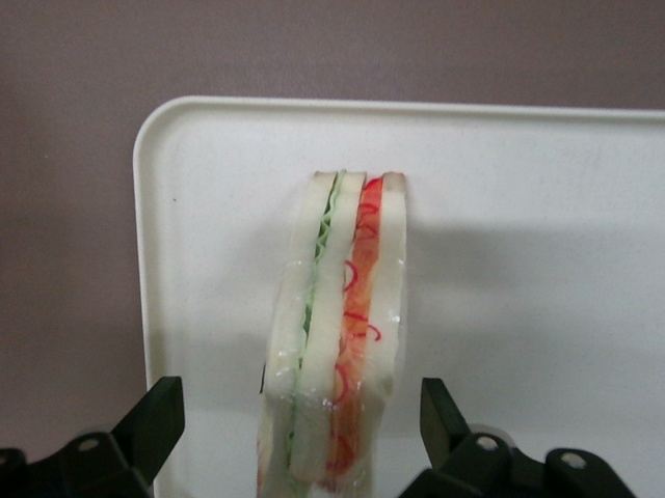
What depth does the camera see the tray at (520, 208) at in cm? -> About 20.6 centimetres from the camera.
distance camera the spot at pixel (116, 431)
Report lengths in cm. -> Estimated at 11.4 centimetres.
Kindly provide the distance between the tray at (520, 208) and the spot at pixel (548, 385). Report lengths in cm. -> About 10.2 centimetres apart.
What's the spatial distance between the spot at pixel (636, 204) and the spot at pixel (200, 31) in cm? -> ~23.7 centimetres
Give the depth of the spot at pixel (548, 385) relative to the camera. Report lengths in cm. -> It's about 22.4 centimetres away.
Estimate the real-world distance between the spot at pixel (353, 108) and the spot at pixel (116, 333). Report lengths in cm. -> 19.0 centimetres
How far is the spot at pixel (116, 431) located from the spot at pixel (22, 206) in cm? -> Somewhere around 18.4 centimetres.
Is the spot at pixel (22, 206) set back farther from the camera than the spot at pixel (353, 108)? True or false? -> True
